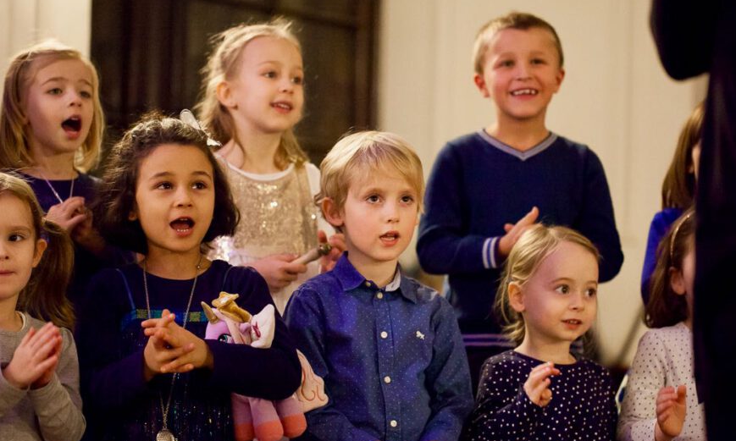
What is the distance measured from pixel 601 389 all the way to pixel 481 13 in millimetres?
3123

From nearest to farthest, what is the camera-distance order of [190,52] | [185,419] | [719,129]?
[719,129] → [185,419] → [190,52]

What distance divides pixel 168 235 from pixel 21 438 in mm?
534

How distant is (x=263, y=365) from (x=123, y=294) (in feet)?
1.22

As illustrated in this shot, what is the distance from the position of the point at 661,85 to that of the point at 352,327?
11.8 feet

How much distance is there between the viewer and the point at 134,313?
2.37 metres

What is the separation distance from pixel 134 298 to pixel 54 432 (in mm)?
341

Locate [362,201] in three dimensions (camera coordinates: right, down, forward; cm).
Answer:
(-1, -5, 265)

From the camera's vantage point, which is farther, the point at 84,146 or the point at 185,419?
the point at 84,146

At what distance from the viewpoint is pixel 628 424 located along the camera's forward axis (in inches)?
111

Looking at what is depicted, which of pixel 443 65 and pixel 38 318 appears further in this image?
pixel 443 65

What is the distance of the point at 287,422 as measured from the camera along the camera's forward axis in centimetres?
235

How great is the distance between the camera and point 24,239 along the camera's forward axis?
2.34 m

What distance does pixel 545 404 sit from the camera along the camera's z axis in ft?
8.48

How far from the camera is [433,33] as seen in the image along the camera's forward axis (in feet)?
17.8

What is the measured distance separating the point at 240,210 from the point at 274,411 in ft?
2.74

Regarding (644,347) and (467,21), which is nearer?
(644,347)

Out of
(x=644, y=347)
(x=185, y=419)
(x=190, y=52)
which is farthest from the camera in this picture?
(x=190, y=52)

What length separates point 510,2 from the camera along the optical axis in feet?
18.3

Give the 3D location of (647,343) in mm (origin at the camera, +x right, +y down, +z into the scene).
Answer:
(753, 331, 2913)

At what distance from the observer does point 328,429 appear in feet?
8.13

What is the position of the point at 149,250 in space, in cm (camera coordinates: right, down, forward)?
(-51, 7, 251)

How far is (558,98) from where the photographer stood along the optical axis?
5.57m
